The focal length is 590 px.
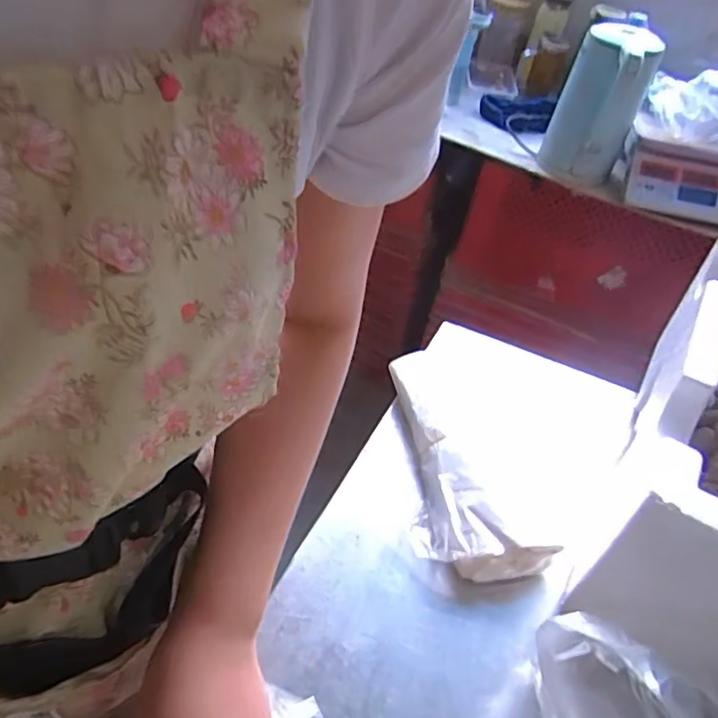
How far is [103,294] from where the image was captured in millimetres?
165

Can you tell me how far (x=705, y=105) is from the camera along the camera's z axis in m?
0.994

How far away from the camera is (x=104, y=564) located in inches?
12.52

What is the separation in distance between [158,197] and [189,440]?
0.140m

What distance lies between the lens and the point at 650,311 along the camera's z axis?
111.1 cm

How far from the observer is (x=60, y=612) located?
322mm

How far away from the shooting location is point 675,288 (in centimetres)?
107.3

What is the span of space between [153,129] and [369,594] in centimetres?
39.7

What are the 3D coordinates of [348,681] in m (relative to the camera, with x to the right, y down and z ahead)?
(-0.007, 0.229, 0.411)

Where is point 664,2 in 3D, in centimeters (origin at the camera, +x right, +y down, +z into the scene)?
(59.0, -68.7, 119.2)

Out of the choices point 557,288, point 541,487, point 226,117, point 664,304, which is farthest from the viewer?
point 557,288

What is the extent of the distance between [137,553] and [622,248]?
1063 mm

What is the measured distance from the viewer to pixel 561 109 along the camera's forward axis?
41.97 inches

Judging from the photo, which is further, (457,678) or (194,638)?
(457,678)

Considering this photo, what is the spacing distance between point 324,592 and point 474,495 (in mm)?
146

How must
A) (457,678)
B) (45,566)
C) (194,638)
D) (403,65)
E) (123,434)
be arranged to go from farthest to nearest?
(457,678), (194,638), (45,566), (403,65), (123,434)

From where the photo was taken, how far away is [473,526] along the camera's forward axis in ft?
1.560

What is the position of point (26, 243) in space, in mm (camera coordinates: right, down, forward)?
(-89, -31, 158)

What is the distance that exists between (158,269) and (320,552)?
1.198 ft

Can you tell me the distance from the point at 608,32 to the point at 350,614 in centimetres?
98.7

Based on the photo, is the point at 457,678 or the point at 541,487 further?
the point at 541,487

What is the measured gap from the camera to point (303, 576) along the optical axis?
46.9cm

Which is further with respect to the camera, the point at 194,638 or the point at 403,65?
the point at 194,638
